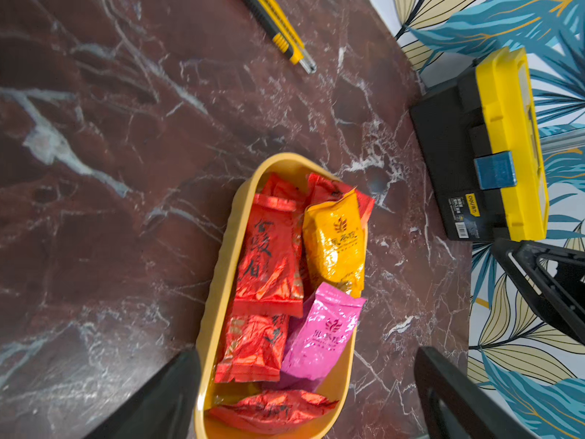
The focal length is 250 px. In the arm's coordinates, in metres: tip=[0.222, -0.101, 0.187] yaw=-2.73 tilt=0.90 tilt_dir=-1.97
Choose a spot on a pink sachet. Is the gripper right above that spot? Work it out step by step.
Pink sachet: at (318, 340)
Spot straight below the gripper: (175, 294)
Offset right in the image ≈ 0.094 m
Offset up in the image ≈ -0.038 m
Image right, in the arm's axes = (cos(yaw), sin(yaw)) = (cos(-2.73), sin(-2.73)) = (-0.916, -0.400)
Image up, in the arm's axes = (-sin(yaw), cos(yaw)) = (0.400, -0.916)
Move = offset right × image right + offset up × image up = 0.094 × (-0.916, -0.400) + (-0.038) × (0.400, -0.916) = (-0.101, -0.003) m
Goal = tip + move = (0.222, -0.101) + (-0.101, -0.003) = (0.121, -0.104) m
Length of the move = √((-0.101)² + (-0.003)²) = 0.101 m
Lined up (within 0.02 m)? 0.101 ≥ 0.02, so no
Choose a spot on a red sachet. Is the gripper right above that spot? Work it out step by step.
Red sachet: at (255, 334)
Spot straight below the gripper: (175, 294)
Offset right in the image ≈ 0.040 m
Offset up in the image ≈ -0.025 m
Image right, in the arm's axes = (cos(yaw), sin(yaw)) = (cos(-2.73), sin(-2.73)) = (-0.916, -0.400)
Image up, in the arm's axes = (-sin(yaw), cos(yaw)) = (0.400, -0.916)
Move = offset right × image right + offset up × image up = 0.040 × (-0.916, -0.400) + (-0.025) × (0.400, -0.916) = (-0.047, 0.007) m
Goal = tip + move = (0.222, -0.101) + (-0.047, 0.007) = (0.175, -0.094) m
Length of the move = √((-0.047)² + 0.007²) = 0.048 m
Lined up (within 0.02 m)? 0.048 ≥ 0.02, so no
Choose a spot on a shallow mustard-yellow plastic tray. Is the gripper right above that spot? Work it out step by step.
Shallow mustard-yellow plastic tray: at (289, 165)
Spot straight below the gripper: (175, 294)
Offset right in the image ≈ 0.081 m
Offset up in the image ≈ 0.114 m
Image right, in the arm's axes = (cos(yaw), sin(yaw)) = (cos(-2.73), sin(-2.73)) = (-0.916, -0.400)
Image up, in the arm's axes = (-sin(yaw), cos(yaw)) = (0.400, -0.916)
Move = offset right × image right + offset up × image up = 0.081 × (-0.916, -0.400) + 0.114 × (0.400, -0.916) = (-0.029, -0.137) m
Goal = tip + move = (0.222, -0.101) + (-0.029, -0.137) = (0.193, -0.238) m
Length of the move = √((-0.029)² + (-0.137)²) = 0.140 m
Lined up (within 0.02 m)? 0.140 ≥ 0.02, so no
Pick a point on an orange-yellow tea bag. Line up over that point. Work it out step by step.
Orange-yellow tea bag: at (333, 232)
Spot straight below the gripper: (175, 294)
Offset right in the image ≈ 0.096 m
Offset up in the image ≈ 0.051 m
Image right, in the arm's axes = (cos(yaw), sin(yaw)) = (cos(-2.73), sin(-2.73)) = (-0.916, -0.400)
Image up, in the arm's axes = (-sin(yaw), cos(yaw)) = (0.400, -0.916)
Move = offset right × image right + offset up × image up = 0.096 × (-0.916, -0.400) + 0.051 × (0.400, -0.916) = (-0.068, -0.085) m
Goal = tip + move = (0.222, -0.101) + (-0.068, -0.085) = (0.154, -0.186) m
Length of the move = √((-0.068)² + (-0.085)²) = 0.109 m
Lined up before moving (within 0.02 m)? 0.109 ≥ 0.02, so no
